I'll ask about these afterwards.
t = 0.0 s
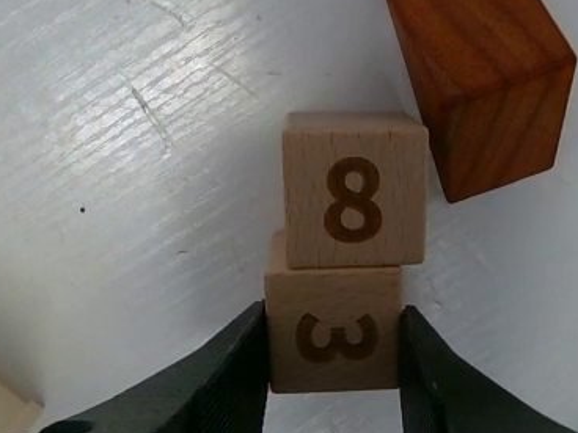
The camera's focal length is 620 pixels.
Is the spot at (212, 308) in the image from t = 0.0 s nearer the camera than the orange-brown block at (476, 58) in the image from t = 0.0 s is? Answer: no
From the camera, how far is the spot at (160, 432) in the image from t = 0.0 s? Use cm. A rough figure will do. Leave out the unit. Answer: 7
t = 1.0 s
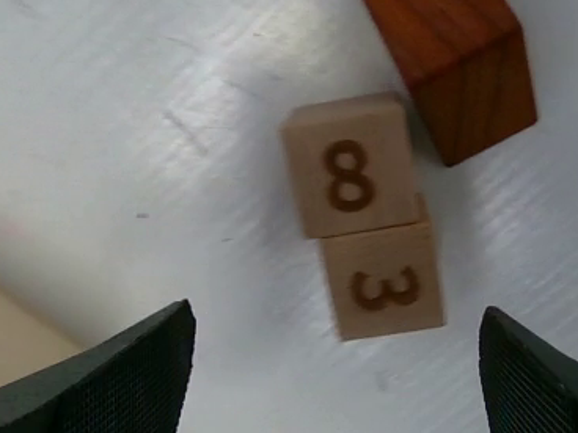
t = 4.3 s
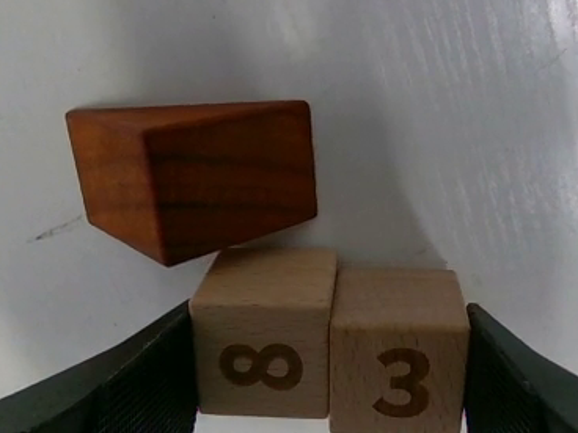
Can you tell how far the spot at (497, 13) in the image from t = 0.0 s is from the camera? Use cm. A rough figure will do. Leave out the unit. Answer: 13
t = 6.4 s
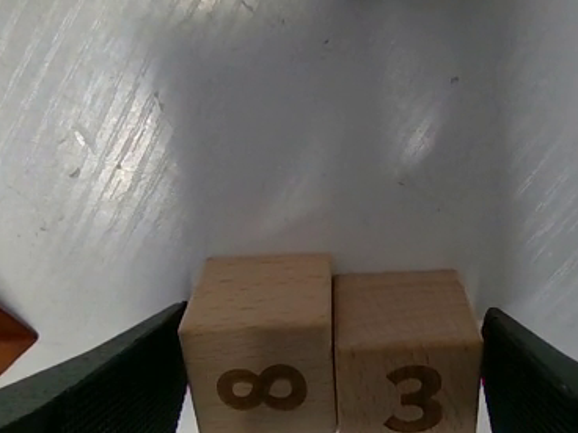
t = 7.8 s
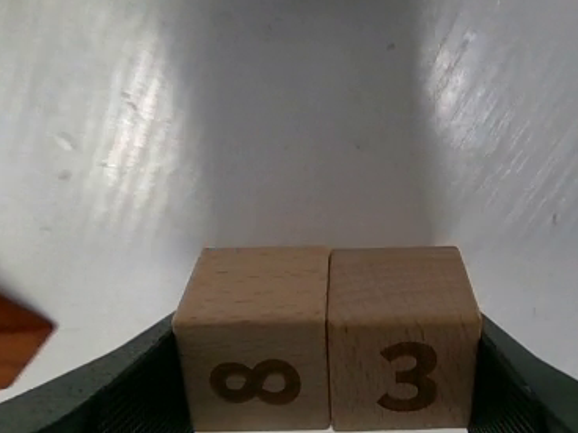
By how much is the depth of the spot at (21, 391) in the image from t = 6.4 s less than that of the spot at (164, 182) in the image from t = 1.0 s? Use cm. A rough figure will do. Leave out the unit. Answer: 9
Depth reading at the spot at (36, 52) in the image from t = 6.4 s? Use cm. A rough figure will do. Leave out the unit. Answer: 13
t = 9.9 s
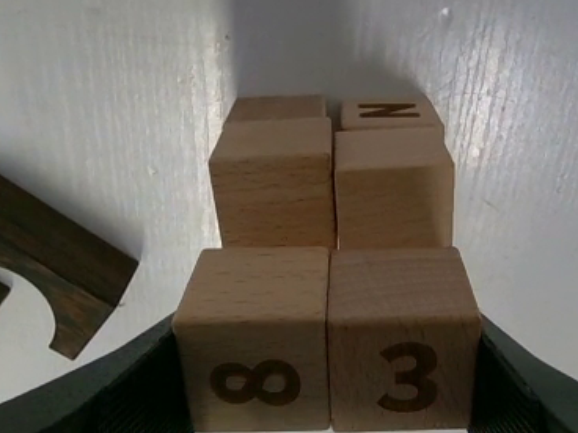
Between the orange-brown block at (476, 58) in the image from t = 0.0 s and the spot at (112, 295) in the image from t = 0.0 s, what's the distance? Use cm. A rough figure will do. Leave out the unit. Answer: 11
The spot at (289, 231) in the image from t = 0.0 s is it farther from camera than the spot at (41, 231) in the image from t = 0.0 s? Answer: no
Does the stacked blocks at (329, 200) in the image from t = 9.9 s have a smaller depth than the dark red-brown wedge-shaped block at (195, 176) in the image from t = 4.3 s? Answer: no
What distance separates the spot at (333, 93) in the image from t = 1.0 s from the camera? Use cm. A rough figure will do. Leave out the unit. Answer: 17
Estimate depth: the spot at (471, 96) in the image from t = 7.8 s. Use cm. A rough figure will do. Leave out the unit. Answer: 14
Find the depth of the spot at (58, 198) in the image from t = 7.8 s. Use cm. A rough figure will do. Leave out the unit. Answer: 16
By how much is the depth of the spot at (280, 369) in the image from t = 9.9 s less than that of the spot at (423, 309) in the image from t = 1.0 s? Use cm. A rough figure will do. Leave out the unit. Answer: 4
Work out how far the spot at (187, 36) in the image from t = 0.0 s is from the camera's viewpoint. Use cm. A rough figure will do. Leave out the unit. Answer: 15
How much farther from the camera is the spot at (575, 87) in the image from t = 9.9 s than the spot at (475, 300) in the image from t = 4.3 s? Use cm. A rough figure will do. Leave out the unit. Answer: 4
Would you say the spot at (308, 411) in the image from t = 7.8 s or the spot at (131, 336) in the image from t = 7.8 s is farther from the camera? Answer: spot at (131, 336) in the image from t = 7.8 s
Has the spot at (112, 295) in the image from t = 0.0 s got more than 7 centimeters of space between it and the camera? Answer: yes
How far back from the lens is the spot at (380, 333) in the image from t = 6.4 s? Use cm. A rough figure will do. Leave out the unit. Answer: 12
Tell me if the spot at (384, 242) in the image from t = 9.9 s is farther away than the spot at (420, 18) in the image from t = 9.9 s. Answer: no
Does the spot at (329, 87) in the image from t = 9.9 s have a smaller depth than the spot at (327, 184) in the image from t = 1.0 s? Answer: no
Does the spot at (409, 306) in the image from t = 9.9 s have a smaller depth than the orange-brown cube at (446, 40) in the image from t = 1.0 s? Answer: yes
